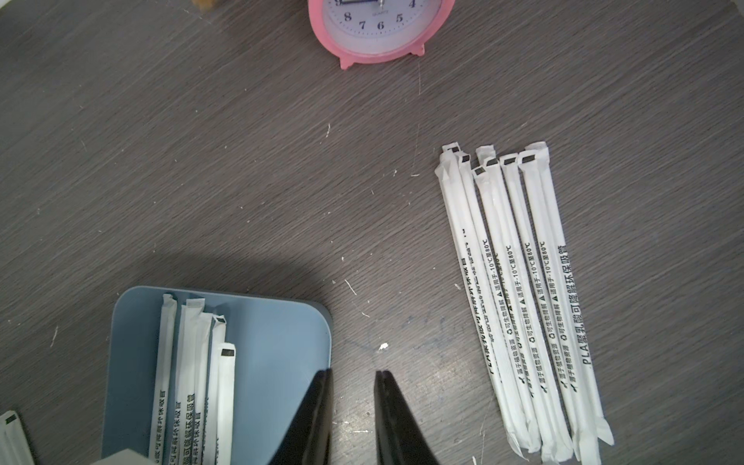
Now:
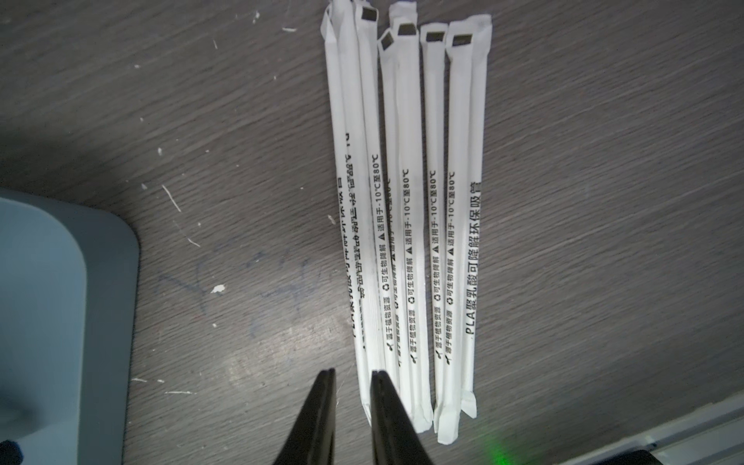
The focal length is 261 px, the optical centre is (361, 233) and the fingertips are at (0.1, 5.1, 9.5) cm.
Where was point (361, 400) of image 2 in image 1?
[506, 430]
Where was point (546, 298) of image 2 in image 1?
[648, 328]
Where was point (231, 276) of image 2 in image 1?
[392, 335]
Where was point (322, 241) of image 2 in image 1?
[453, 303]
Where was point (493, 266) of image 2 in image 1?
[592, 305]
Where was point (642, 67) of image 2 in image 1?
[670, 146]
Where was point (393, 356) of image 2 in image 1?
[525, 388]
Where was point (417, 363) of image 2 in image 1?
[548, 392]
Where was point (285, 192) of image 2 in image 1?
[423, 272]
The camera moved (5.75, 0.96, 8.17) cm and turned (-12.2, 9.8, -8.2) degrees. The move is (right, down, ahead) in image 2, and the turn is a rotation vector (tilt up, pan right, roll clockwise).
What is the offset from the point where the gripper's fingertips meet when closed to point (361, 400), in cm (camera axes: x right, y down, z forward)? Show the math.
Match in image 1: (506, 430)
Lens distortion: small, but non-square pixels can throw off triangulation
Estimated depth ≈ 16.8 cm
Right of the camera ≈ 0.0 cm
Down from the camera ≈ 10.0 cm
Offset = (right, down, depth) - fingertips = (0.0, 10.0, 16.8) - (0.1, 5.1, 9.5) = (-0.1, 4.9, 7.3) cm
Between the fingers? no
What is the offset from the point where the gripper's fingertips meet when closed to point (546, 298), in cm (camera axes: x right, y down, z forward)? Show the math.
Match in image 1: (648, 328)
Lens distortion: small, but non-square pixels can throw off triangulation
Estimated depth ≈ 16.8 cm
Right of the camera ≈ 11.9 cm
Down from the camera ≈ 3.9 cm
Offset = (right, down, depth) - fingertips = (11.9, 3.9, 16.8) - (0.1, 5.1, 9.5) = (11.8, -1.2, 7.3) cm
Between the fingers? no
